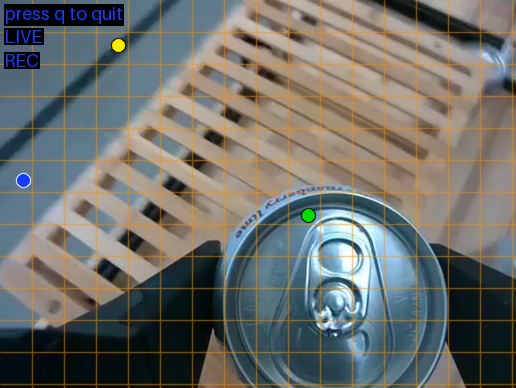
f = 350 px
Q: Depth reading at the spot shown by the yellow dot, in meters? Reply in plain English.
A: Seen from the camera, the spot shown by the yellow dot lies at a depth of 1.709 metres.
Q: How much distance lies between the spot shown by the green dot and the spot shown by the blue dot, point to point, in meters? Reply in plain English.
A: The spot shown by the green dot and the spot shown by the blue dot are 1.668 metres apart.
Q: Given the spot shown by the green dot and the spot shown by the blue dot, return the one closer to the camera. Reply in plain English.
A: Of the two, the spot shown by the green dot and the spot shown by the blue dot, the one nearest the camera is the spot shown by the green dot.
